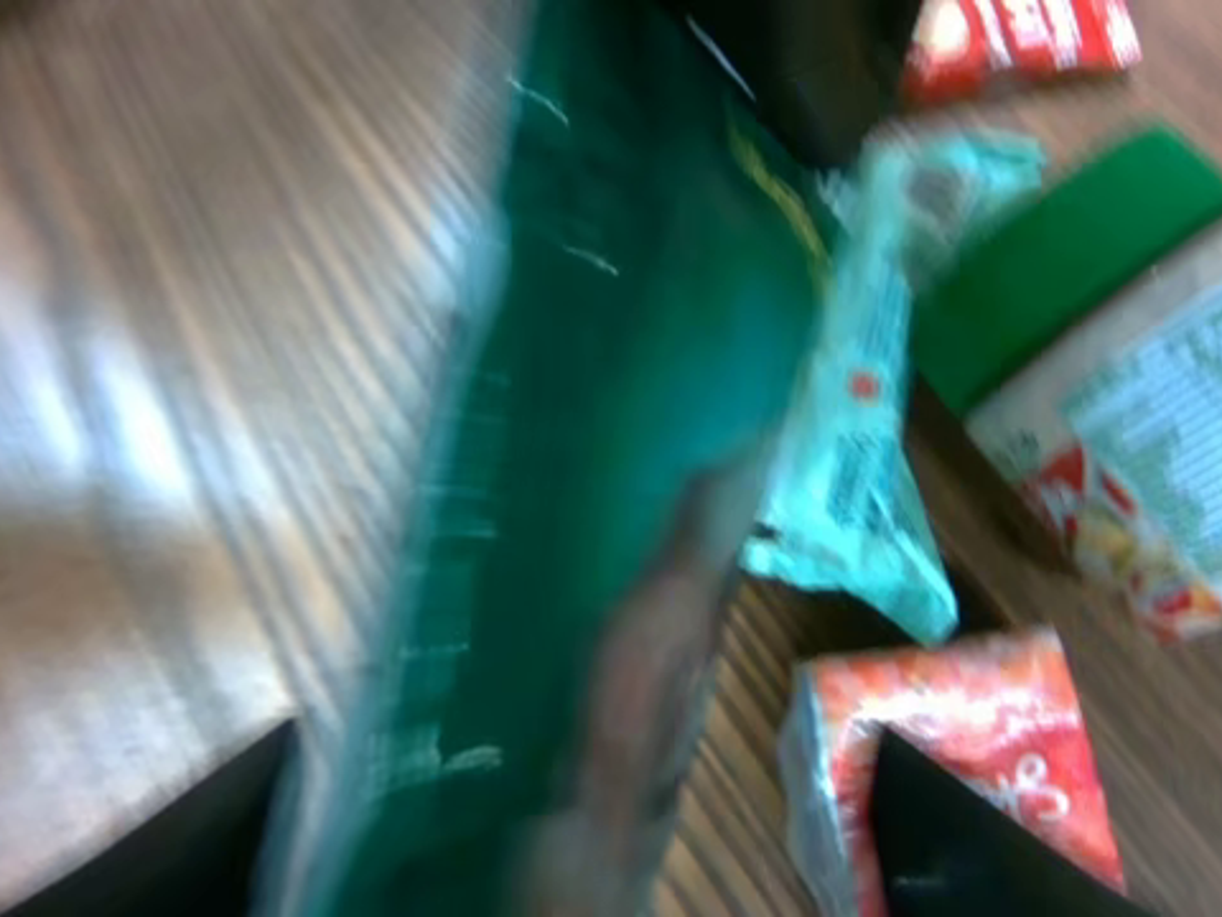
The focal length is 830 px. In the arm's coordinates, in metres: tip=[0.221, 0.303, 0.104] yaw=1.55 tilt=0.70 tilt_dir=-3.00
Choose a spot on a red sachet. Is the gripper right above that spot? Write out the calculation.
Red sachet: pixel (991, 42)
Spot straight below the gripper: (649, 715)
Error right in the image: about 0.094 m
Error up in the image: about 0.174 m
Image right, in the arm's axes = (cos(yaw), sin(yaw)) = (cos(1.55), sin(1.55)) = (0.021, 1.000)
Image up, in the arm's axes = (-sin(yaw), cos(yaw)) = (-1.000, 0.021)
Move = error right * image right + error up * image up = 0.094 * (0.021, 1.000) + 0.174 * (-1.000, 0.021) = (-0.172, 0.098) m
Target = tip + move = (0.221, 0.303) + (-0.172, 0.098) = (0.049, 0.401) m
Length of the move = sqrt((-0.172)^2 + 0.098^2) = 0.198 m
Lined up (within 0.02 m)? 0.198 >= 0.02, so no
